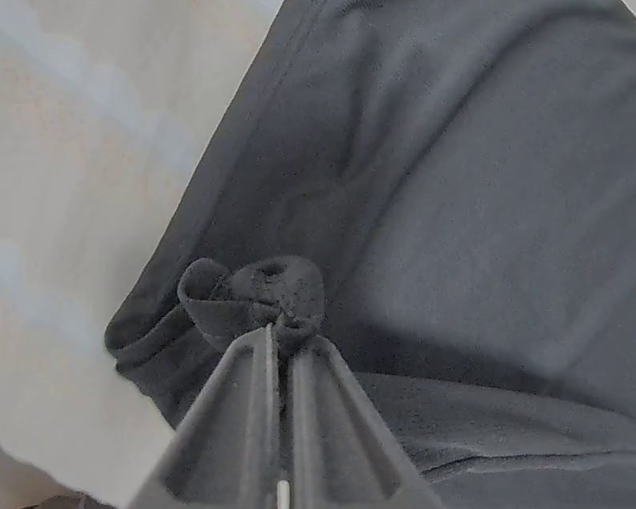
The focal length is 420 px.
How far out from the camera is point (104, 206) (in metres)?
0.143

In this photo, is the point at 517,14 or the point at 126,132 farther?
the point at 517,14

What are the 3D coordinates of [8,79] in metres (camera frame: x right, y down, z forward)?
(-0.117, -0.059, 0.123)

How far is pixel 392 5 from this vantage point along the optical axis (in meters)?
0.166

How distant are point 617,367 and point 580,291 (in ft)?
0.247

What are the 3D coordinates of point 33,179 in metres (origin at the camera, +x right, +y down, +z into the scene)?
(-0.104, -0.022, 0.132)

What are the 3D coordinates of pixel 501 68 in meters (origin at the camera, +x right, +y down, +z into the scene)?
(0.098, -0.091, 0.195)

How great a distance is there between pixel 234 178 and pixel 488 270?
130 mm

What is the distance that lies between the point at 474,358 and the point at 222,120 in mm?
161

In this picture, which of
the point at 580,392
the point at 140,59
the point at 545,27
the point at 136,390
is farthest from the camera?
the point at 580,392

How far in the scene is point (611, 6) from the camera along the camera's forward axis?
0.225 m

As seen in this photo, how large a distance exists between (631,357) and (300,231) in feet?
0.849

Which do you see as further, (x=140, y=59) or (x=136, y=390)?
(x=136, y=390)

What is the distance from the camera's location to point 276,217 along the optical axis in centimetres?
16.0

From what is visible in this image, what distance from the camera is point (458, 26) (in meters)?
0.179

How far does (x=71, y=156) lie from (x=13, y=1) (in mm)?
69

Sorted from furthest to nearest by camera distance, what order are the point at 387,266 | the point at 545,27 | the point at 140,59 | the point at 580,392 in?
the point at 580,392 > the point at 545,27 > the point at 387,266 > the point at 140,59

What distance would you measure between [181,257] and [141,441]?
78 mm

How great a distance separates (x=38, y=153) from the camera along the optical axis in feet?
0.431

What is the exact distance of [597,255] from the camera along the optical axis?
23.6cm

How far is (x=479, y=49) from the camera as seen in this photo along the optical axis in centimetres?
18.4

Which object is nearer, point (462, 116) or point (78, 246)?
point (78, 246)

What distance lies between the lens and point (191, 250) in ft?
0.503
